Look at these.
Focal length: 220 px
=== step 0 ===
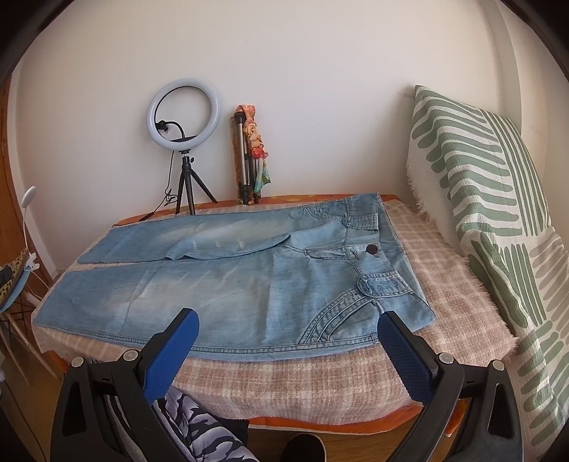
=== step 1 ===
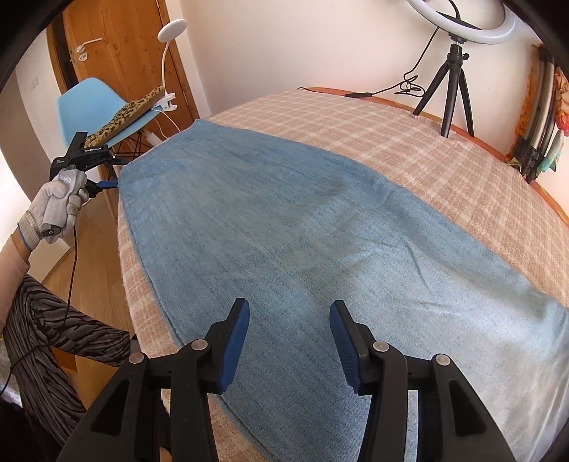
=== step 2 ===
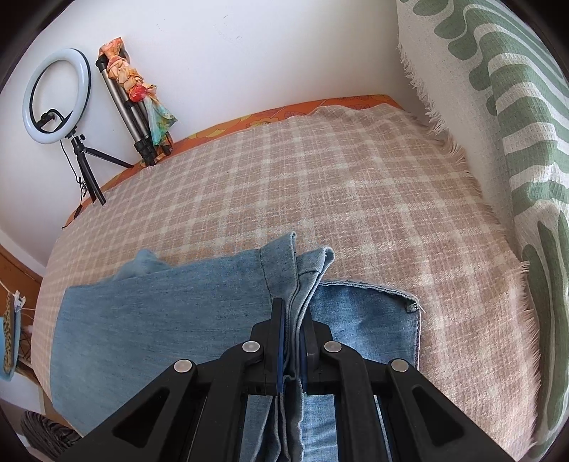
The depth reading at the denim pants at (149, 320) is 16.7 centimeters.
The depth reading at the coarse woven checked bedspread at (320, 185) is 24.1 centimeters.
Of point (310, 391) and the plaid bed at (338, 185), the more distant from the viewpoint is the plaid bed at (338, 185).
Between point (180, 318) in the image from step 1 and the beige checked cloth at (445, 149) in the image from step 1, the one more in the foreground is point (180, 318) in the image from step 1.
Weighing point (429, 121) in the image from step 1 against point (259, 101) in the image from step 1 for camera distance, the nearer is point (429, 121) in the image from step 1.
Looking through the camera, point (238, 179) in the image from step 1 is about 24.5 centimeters away.
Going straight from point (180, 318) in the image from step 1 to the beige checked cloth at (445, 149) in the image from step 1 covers 40.4 centimeters.
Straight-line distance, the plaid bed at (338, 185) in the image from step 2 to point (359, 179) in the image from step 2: 2.6 centimeters.
